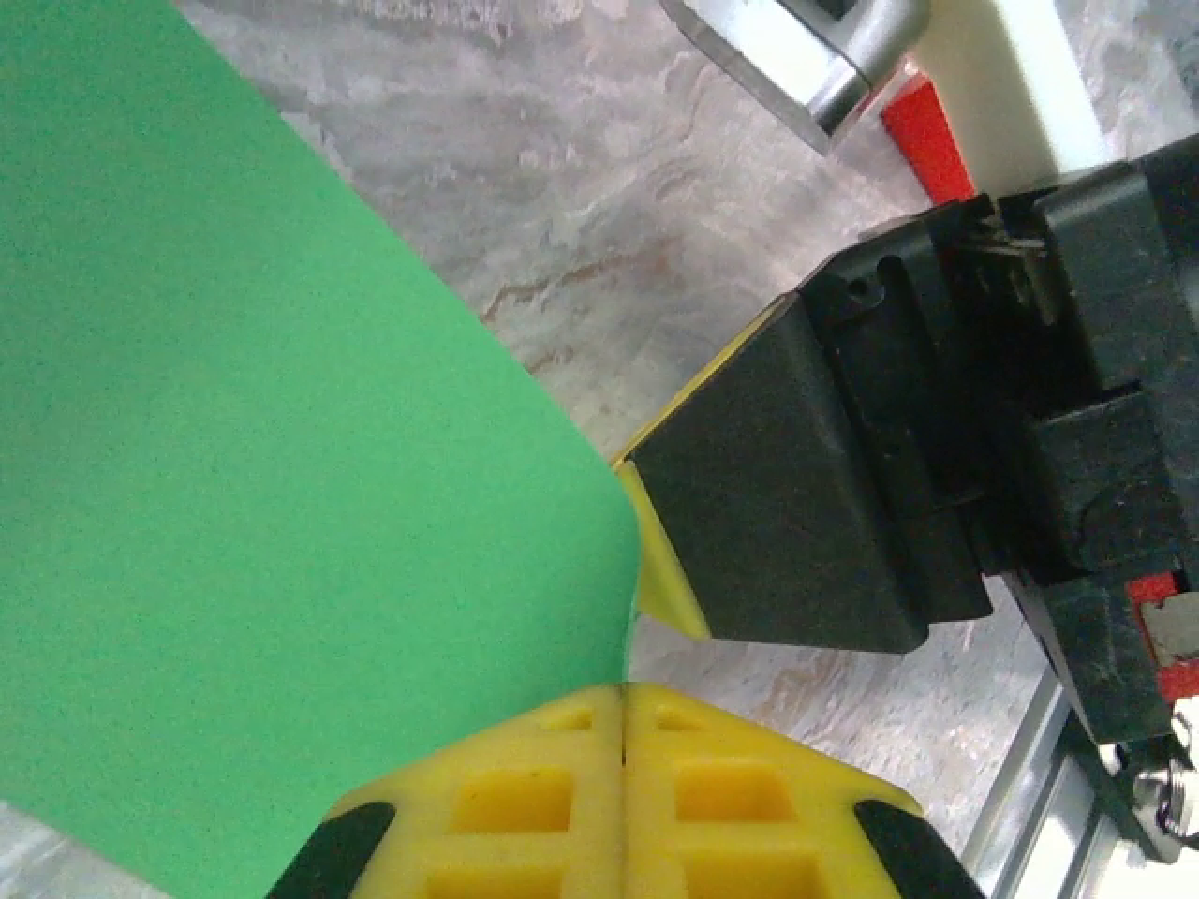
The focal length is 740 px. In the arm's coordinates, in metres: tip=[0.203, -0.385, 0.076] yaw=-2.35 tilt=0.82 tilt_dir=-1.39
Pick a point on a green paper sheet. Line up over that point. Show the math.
Green paper sheet: at (313, 542)
Spot straight below the gripper: (458, 681)
Error right in the picture ~ -0.030 m
Error up in the picture ~ 0.026 m
Picture right, in the arm's axes = (cos(yaw), sin(yaw)) = (cos(-2.35), sin(-2.35)) = (-0.703, -0.711)
Picture up, in the arm's axes = (-sin(yaw), cos(yaw)) = (0.711, -0.703)
Move = error right * picture right + error up * picture up = -0.030 * (-0.703, -0.711) + 0.026 * (0.711, -0.703) = (0.040, 0.003) m
Goal = tip + move = (0.203, -0.385) + (0.040, 0.003) = (0.243, -0.382) m
Distance to move = sqrt(0.040**2 + 0.003**2) = 0.040 m
Lined up already (within 0.02 m)? 0.040 >= 0.02, so no
